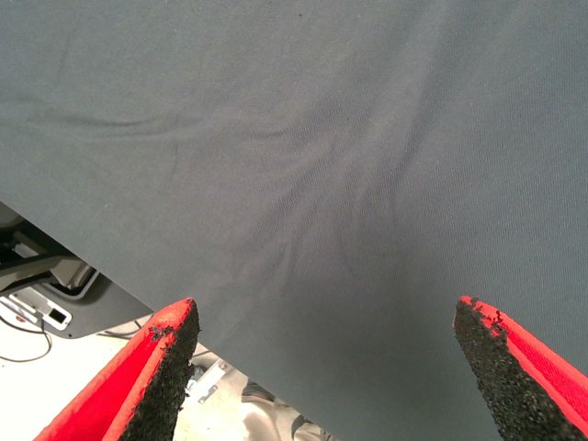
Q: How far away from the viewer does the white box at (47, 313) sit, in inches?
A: 35.2 inches.
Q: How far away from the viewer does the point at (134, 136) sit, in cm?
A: 19.8 centimetres.
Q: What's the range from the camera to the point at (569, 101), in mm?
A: 182 millimetres.
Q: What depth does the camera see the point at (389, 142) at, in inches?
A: 7.5 inches.
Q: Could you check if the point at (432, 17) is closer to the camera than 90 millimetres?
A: Nope.
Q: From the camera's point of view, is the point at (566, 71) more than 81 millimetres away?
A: Yep.
